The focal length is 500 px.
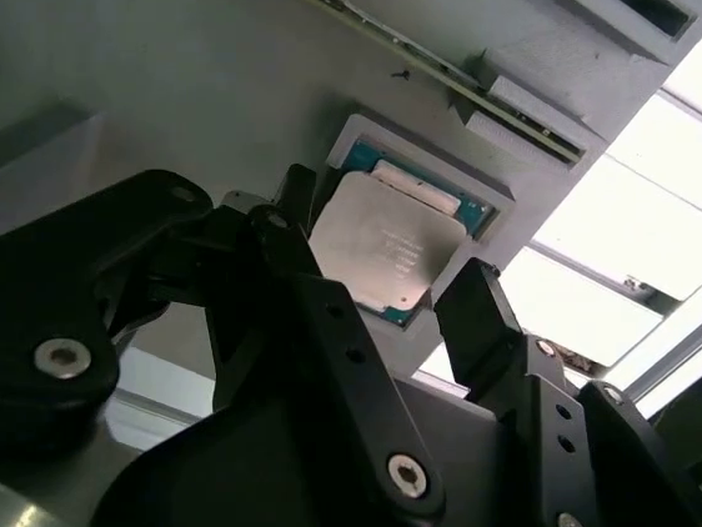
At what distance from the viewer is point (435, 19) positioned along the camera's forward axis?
134 millimetres

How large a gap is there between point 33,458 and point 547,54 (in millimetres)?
146

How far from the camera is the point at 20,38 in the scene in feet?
0.469

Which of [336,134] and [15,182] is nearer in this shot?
[15,182]

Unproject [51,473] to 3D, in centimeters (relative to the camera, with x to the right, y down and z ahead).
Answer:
(-3.5, 2.4, 5.7)

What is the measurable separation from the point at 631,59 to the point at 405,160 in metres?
0.069

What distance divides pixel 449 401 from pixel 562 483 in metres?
0.024

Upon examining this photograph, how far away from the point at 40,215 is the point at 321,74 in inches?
3.69

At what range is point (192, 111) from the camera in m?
0.152

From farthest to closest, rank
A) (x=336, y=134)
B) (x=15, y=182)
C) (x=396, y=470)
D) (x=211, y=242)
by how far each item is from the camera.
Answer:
(x=336, y=134) > (x=15, y=182) > (x=211, y=242) > (x=396, y=470)

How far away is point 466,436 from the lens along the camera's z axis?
0.085 metres

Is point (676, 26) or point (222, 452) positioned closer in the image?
point (222, 452)

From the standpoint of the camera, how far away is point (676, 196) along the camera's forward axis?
0.543ft

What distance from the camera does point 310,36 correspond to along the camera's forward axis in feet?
0.455

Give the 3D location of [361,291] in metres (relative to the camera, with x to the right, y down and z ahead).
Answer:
(0.004, 0.009, 0.167)

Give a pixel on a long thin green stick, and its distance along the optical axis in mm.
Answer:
(455, 80), 120 mm

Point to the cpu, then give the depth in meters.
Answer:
(386, 251), 0.157 meters

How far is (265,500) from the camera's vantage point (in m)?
0.061

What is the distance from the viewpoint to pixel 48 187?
14.4cm
